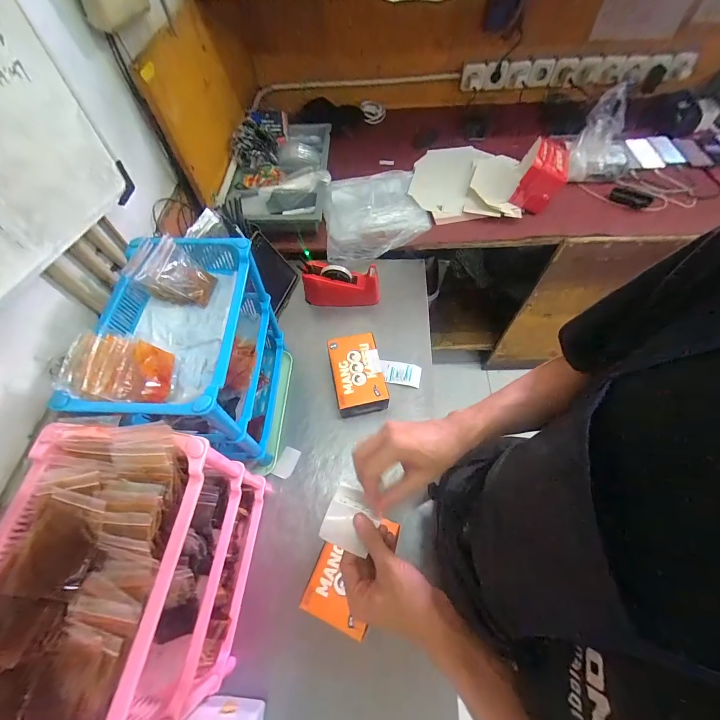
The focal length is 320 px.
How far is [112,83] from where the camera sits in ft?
1.961

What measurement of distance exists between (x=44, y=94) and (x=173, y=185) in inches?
13.49

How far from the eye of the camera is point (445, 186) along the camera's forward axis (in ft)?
3.643

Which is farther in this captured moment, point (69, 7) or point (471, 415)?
point (69, 7)

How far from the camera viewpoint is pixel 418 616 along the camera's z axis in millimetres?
308

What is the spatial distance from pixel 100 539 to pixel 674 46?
2.001 metres

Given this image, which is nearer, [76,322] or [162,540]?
[162,540]

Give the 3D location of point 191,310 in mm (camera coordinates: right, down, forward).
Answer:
(-279, -82, 530)

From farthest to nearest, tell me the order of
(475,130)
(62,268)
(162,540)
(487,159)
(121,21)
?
(475,130)
(487,159)
(121,21)
(62,268)
(162,540)

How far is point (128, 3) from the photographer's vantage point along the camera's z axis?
0.612 meters

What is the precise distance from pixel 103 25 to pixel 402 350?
123.6 cm

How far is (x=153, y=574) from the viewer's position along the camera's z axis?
0.327m

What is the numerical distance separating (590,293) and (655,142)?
574 millimetres

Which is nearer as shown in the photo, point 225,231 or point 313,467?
point 313,467

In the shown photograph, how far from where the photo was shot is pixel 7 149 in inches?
15.62

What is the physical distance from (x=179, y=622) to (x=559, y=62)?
177.6 centimetres

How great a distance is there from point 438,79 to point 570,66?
17.49 inches

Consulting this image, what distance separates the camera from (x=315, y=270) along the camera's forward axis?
82.3cm

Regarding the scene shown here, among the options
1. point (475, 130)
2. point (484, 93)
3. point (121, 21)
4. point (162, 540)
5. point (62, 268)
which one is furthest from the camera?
point (475, 130)

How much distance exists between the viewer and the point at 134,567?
334 mm

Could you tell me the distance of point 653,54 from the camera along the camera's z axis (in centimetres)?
111.1

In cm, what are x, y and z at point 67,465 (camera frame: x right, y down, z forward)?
(-32.8, 11.8, 35.9)

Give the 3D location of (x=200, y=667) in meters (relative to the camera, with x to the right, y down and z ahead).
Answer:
(-0.240, 0.463, 0.480)
